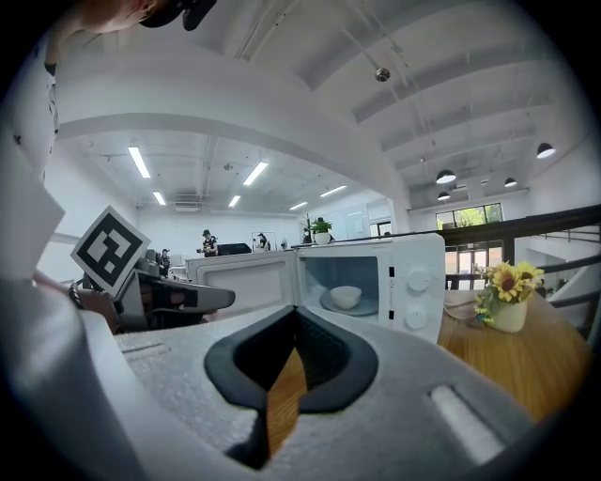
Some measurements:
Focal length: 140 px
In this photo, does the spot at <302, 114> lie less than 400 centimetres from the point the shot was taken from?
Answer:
yes
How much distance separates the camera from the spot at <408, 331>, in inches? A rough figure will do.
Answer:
roughly 9 inches
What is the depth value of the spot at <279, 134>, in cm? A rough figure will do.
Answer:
roughly 133 centimetres
